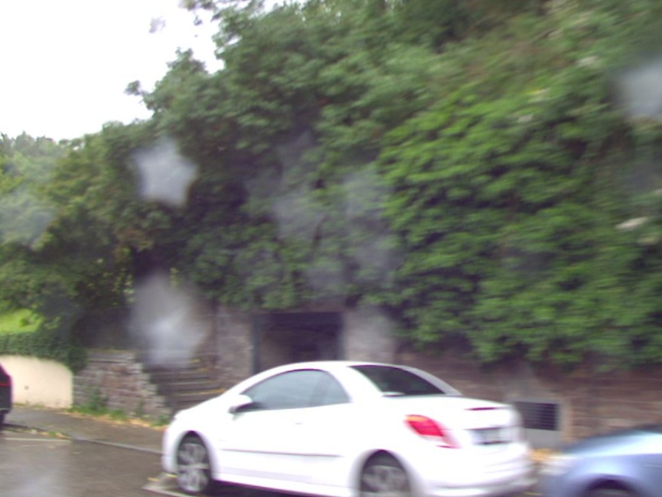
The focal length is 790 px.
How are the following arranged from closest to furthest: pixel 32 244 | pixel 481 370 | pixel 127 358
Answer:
pixel 481 370 → pixel 32 244 → pixel 127 358

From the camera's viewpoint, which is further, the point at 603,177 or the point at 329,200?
the point at 329,200

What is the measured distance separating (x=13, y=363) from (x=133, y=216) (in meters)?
6.74

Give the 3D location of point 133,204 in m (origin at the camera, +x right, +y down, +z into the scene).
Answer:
(-3.60, -0.75, 14.70)

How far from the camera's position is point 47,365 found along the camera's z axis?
17890mm

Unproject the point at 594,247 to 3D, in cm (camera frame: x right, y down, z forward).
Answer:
(326, -1, 965)

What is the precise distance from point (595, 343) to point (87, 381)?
1107cm

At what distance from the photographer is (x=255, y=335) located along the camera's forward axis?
50.0 feet

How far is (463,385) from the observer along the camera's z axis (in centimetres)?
1131

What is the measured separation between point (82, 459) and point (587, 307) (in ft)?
29.2

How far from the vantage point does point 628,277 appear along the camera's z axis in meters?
9.25

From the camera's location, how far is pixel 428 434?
6323 millimetres

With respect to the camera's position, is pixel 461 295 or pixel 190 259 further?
pixel 190 259

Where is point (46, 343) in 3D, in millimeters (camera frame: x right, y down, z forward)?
(-6331, 2075, 17767)

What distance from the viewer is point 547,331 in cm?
993

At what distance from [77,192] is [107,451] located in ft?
18.9

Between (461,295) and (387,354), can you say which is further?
(387,354)

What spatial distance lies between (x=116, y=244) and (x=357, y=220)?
6.62 m

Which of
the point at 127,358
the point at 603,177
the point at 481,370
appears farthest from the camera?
the point at 127,358

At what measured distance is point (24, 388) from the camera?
61.8ft

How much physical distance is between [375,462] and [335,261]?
6.18m

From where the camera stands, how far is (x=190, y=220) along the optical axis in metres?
15.1

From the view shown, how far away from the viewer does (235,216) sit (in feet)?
48.8
